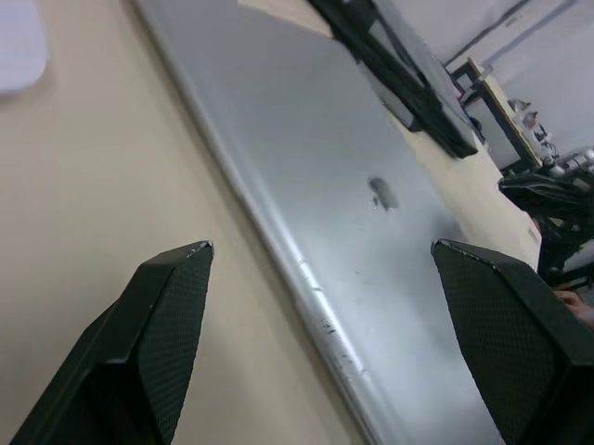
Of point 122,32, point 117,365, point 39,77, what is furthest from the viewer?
point 122,32

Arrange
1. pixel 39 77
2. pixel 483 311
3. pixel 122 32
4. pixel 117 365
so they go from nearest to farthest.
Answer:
pixel 117 365 → pixel 483 311 → pixel 39 77 → pixel 122 32

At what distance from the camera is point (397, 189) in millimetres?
219

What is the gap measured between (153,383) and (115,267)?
0.052 meters

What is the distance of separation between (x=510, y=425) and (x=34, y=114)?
0.469 ft

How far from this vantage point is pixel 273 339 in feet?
0.407

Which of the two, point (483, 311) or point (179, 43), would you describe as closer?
point (483, 311)

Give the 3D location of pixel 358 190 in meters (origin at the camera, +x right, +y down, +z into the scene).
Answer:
(0.031, -0.015, 0.182)

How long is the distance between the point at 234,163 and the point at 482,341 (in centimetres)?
11.0

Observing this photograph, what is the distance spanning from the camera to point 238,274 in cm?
12.8

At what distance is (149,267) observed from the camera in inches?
2.85

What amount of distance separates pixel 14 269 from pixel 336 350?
0.339 feet

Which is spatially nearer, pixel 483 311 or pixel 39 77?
pixel 483 311

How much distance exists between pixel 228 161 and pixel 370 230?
0.072 m

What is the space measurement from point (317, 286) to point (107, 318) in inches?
3.54

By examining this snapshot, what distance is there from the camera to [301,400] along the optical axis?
12.1cm

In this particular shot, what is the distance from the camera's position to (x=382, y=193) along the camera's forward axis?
20.2 cm

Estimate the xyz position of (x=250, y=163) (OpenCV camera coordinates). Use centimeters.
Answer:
(-1.8, -2.4, 15.0)

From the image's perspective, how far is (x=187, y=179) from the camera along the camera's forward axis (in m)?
0.134

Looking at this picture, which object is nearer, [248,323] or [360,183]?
[248,323]

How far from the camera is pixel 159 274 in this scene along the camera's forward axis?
7.0 cm

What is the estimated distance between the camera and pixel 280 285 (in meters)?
0.136

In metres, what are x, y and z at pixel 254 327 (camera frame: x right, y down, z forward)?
(-0.013, 0.036, 0.122)
